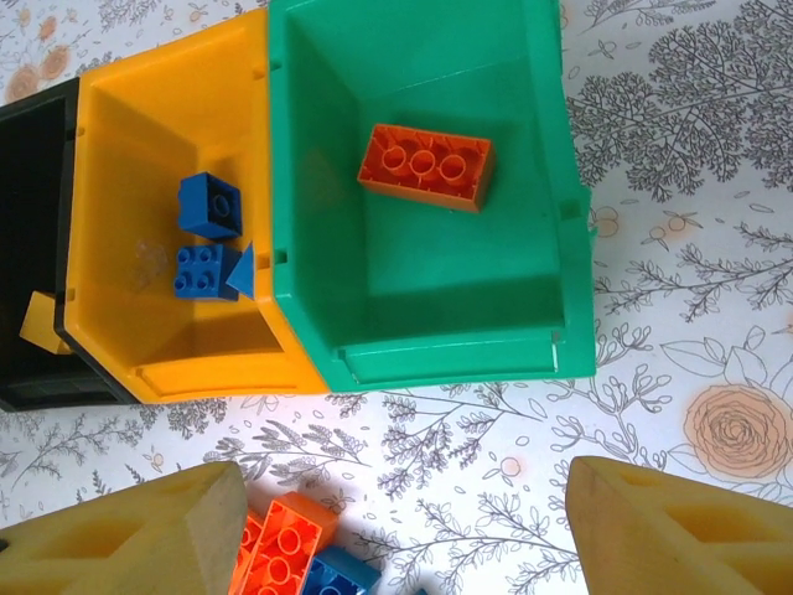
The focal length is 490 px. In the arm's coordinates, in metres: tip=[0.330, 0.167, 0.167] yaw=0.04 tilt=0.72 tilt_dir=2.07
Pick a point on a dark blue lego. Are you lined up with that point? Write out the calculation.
Dark blue lego: at (337, 573)
Where the gripper would land if lowered vertically: (518, 425)
Error right in the image ~ -0.088 m
Error up in the image ~ -0.069 m
Image right, in the arm's axes = (cos(yaw), sin(yaw)) = (cos(0.04), sin(0.04)) = (0.999, 0.040)
Image up, in the arm's axes = (-sin(yaw), cos(yaw)) = (-0.040, 0.999)
Move = error right * image right + error up * image up = -0.088 * (0.999, 0.040) + (-0.069) * (-0.040, 0.999) = (-0.085, -0.072) m
New position = tip + move = (0.330, 0.167) + (-0.085, -0.072) = (0.245, 0.095) m
Distance to move = sqrt((-0.085)**2 + (-0.072)**2) = 0.111 m
Lined up (within 0.02 m)? 0.111 >= 0.02, so no
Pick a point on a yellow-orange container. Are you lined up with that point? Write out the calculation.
Yellow-orange container: at (171, 112)
Where the gripper would land if lowered vertically: (518, 425)
Error right in the image ~ -0.179 m
Error up in the image ~ 0.179 m
Image right, in the arm's axes = (cos(yaw), sin(yaw)) = (cos(0.04), sin(0.04)) = (0.999, 0.040)
Image up, in the arm's axes = (-sin(yaw), cos(yaw)) = (-0.040, 0.999)
Move = error right * image right + error up * image up = -0.179 * (0.999, 0.040) + 0.179 * (-0.040, 0.999) = (-0.186, 0.172) m
New position = tip + move = (0.330, 0.167) + (-0.186, 0.172) = (0.144, 0.339) m
Distance to move = sqrt((-0.186)**2 + 0.172**2) = 0.253 m
Lined up (within 0.02 m)? 0.253 >= 0.02, so no
